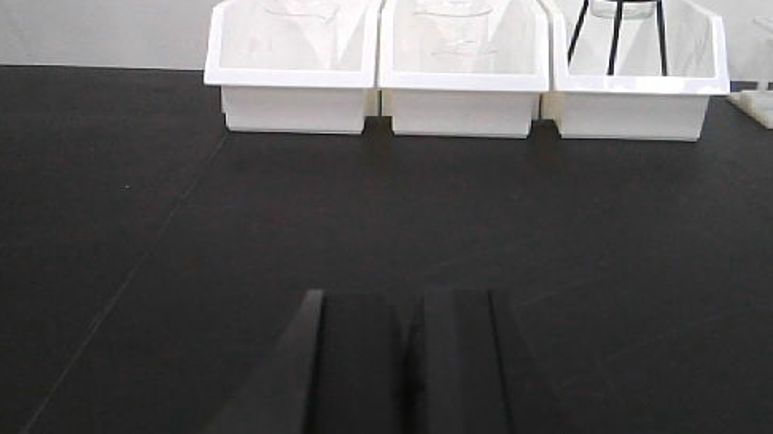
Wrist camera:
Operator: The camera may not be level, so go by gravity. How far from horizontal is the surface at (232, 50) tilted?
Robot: about 74 degrees
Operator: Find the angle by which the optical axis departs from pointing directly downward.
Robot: about 63 degrees
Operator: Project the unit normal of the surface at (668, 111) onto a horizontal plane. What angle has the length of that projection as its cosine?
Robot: about 13 degrees
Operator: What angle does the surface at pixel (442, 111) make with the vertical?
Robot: about 10 degrees
